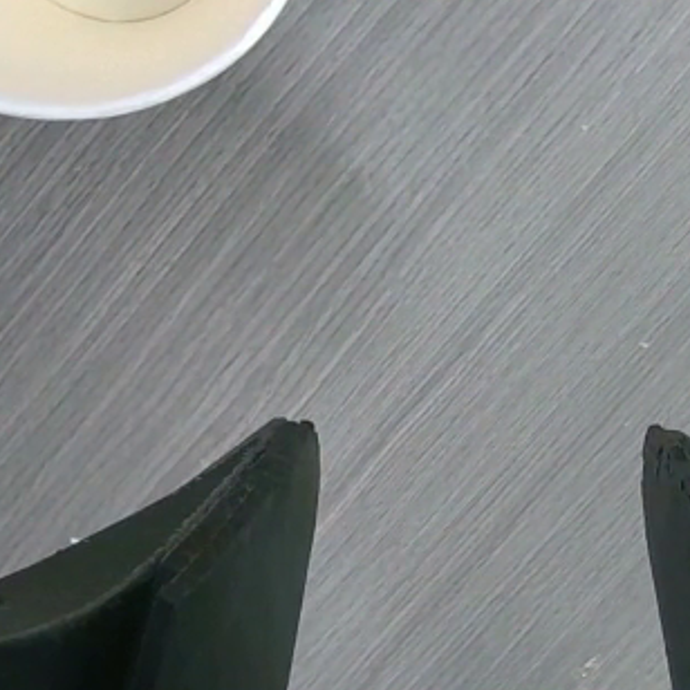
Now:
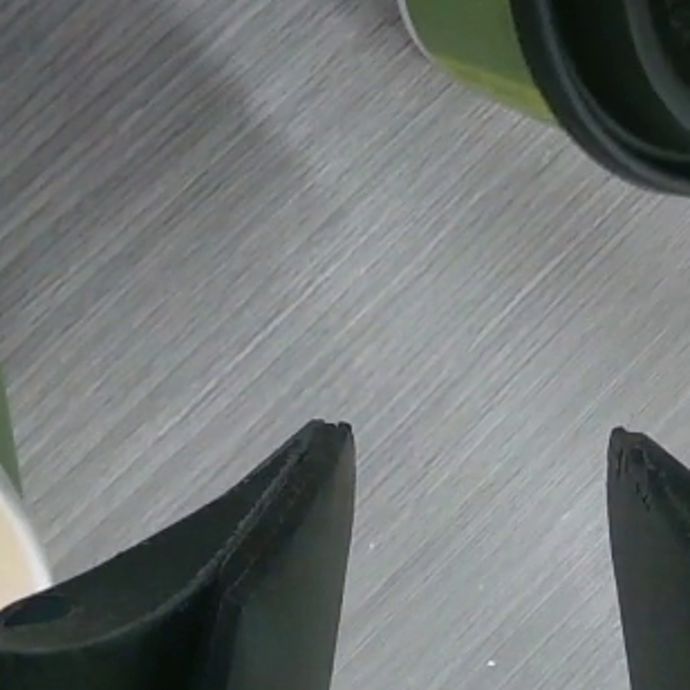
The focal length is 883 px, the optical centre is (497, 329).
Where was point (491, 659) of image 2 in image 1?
out of view
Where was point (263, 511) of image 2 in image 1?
on the gripper
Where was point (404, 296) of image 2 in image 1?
out of view
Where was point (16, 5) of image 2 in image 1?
out of view
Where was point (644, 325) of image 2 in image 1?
out of view
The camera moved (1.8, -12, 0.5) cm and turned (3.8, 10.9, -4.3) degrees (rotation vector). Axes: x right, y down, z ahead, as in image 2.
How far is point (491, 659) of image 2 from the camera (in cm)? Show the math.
Match in image 1: out of view, so can't triangulate
Estimated depth ≈ 33.3 cm
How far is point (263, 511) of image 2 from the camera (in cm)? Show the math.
Match in image 1: it moves with the camera, so can't triangulate
Estimated depth ≈ 10.2 cm
